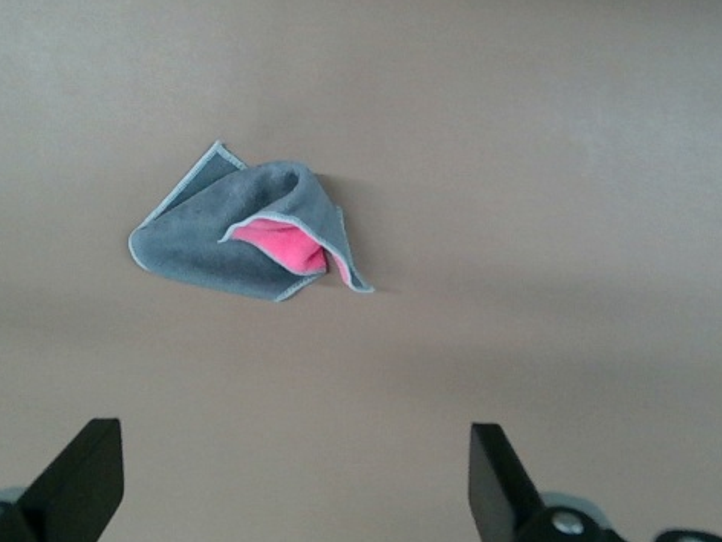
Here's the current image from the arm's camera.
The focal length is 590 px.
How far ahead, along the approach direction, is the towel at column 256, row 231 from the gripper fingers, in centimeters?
It's 32.7 cm.
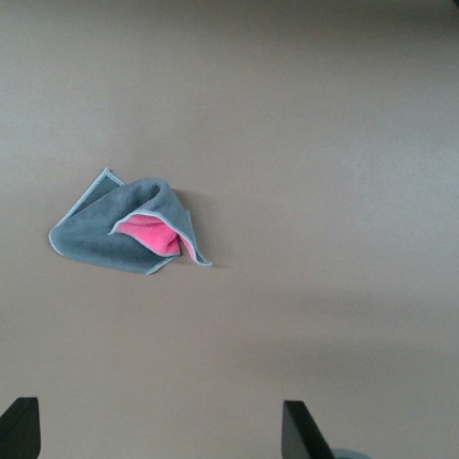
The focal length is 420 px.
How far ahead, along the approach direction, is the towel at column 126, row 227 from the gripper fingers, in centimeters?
It's 36.2 cm.
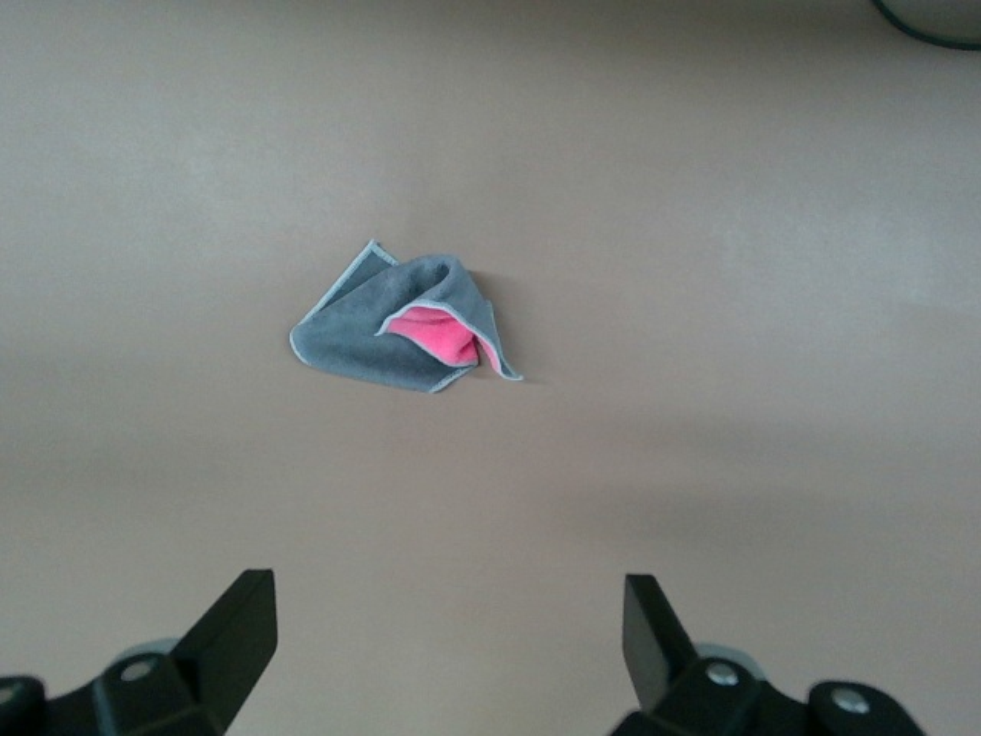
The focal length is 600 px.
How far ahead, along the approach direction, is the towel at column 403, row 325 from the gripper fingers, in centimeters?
It's 36.3 cm.
